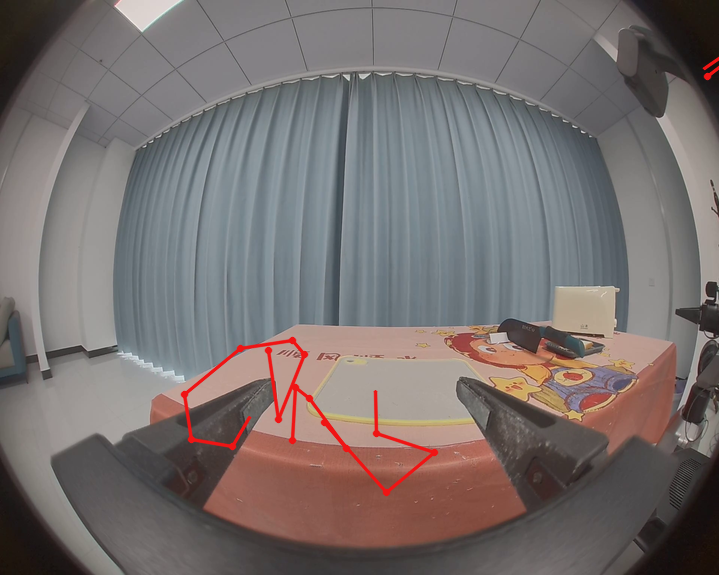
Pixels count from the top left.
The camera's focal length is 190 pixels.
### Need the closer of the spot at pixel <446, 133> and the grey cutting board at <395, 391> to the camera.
grey cutting board at <395, 391>

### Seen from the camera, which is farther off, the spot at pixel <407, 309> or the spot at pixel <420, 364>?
spot at pixel <407, 309>

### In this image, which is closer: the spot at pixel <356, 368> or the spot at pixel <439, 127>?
spot at pixel <356, 368>

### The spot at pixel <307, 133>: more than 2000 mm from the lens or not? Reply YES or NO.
NO

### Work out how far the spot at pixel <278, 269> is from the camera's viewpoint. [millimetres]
1254

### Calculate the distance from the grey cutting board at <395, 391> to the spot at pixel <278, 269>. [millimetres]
1195

